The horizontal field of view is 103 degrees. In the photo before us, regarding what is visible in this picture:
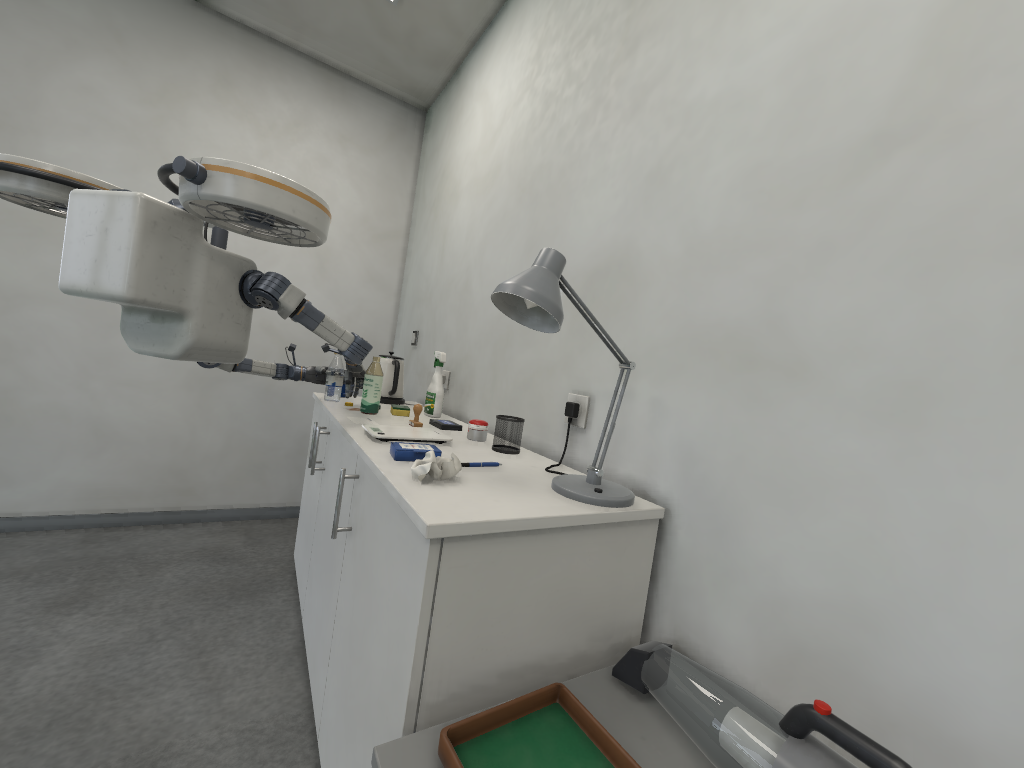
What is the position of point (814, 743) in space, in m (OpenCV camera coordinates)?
(0.343, 0.408, 0.464)

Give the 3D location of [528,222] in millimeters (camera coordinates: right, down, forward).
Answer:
(58, -564, 1428)

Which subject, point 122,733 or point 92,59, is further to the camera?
point 92,59

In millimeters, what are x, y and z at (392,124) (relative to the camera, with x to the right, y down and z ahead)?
(-760, -1650, 2601)

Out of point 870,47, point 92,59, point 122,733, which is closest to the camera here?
point 870,47

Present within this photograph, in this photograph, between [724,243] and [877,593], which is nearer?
[877,593]

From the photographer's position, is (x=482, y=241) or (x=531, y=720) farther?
(x=482, y=241)

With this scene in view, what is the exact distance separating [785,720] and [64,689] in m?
1.792

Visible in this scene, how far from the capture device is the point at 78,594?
5.105 ft

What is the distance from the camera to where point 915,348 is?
54.2 cm

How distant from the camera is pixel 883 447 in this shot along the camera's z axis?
0.558 meters

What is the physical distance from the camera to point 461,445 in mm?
1156

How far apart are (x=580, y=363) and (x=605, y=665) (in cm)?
67.9

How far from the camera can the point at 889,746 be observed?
520mm

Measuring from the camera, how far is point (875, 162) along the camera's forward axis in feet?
1.975

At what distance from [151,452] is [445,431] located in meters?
1.860

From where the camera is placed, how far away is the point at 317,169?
7.913 feet

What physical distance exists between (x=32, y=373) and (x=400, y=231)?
194.0 cm

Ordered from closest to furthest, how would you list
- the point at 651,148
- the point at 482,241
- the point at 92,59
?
the point at 651,148 → the point at 482,241 → the point at 92,59

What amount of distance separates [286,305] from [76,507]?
1965mm

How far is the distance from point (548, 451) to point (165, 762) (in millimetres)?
1221

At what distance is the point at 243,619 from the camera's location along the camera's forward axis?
61.14 inches

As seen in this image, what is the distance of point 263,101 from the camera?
88.50 inches
